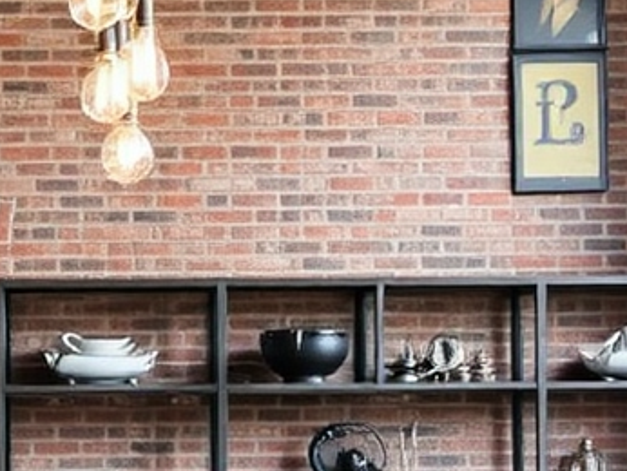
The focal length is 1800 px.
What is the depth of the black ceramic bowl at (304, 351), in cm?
748.8
